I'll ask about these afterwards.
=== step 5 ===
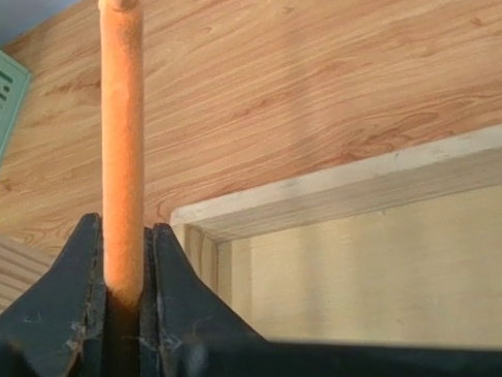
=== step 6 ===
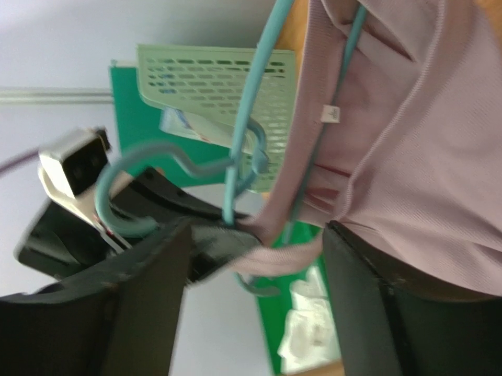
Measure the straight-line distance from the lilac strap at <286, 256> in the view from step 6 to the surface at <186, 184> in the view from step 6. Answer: 426 millimeters
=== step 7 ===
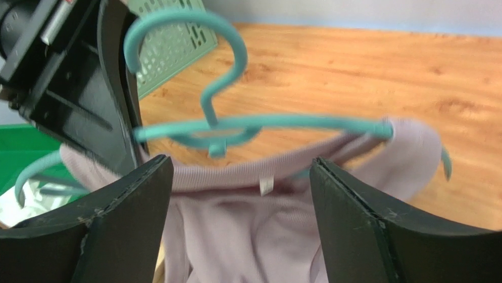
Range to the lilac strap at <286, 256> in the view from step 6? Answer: 264 millimeters
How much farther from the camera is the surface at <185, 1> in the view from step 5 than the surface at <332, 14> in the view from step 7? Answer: 125 millimeters
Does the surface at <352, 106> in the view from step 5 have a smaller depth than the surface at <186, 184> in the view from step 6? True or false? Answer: true
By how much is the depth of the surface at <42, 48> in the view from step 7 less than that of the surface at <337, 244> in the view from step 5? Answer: 293 millimeters
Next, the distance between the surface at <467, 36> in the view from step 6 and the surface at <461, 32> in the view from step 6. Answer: 7 millimeters
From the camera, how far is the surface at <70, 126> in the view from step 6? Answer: 855 millimeters
